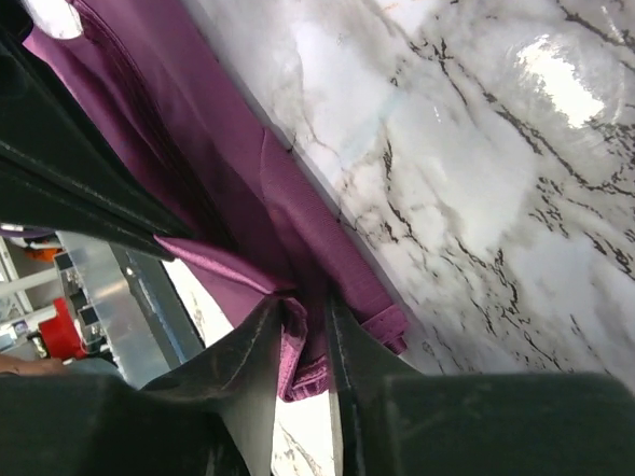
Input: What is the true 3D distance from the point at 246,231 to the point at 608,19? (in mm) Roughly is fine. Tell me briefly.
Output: Estimated: 130 mm.
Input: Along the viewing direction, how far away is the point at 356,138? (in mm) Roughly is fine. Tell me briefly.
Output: Its depth is about 121 mm.
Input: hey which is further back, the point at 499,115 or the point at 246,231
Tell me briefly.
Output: The farther one is the point at 246,231.
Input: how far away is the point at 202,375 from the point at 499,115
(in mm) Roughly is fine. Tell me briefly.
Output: It comes to 79 mm.
